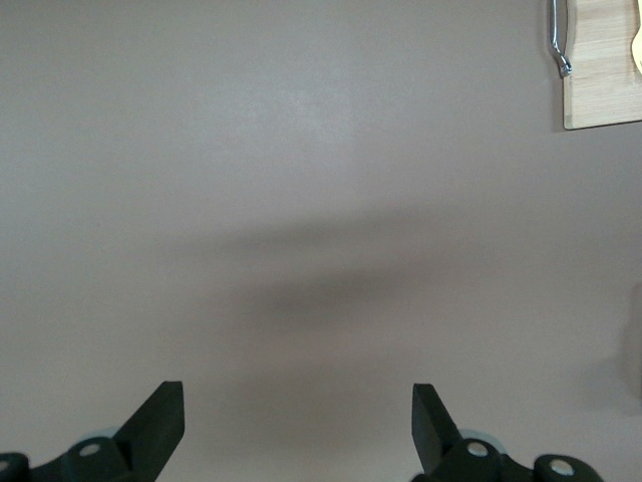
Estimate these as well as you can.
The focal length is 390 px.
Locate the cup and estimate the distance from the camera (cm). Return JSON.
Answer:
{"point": null, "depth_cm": null}
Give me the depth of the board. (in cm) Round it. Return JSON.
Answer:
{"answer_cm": 45}
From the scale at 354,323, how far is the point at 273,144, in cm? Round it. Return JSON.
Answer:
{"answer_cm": null}
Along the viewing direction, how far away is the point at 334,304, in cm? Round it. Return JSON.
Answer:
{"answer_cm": 50}
